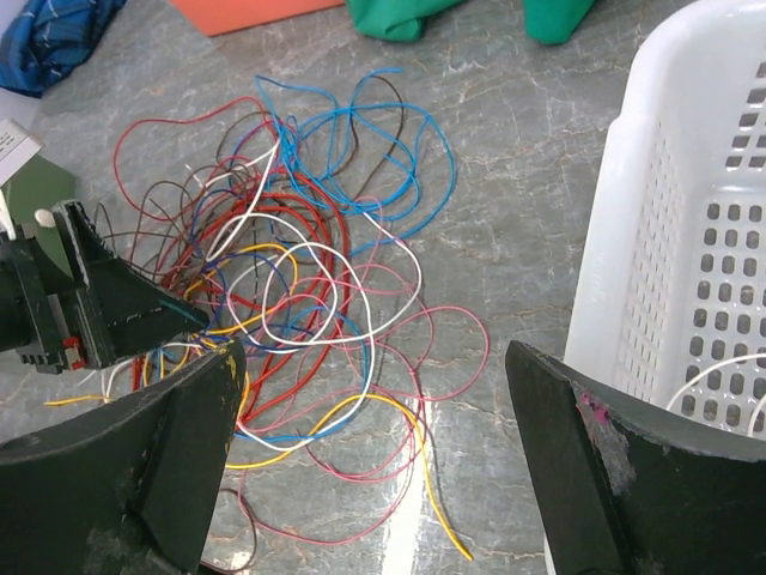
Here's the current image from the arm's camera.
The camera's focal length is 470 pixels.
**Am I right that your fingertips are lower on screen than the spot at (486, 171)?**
yes

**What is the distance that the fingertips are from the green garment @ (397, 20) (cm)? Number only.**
32.5

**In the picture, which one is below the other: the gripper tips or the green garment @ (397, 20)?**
the gripper tips

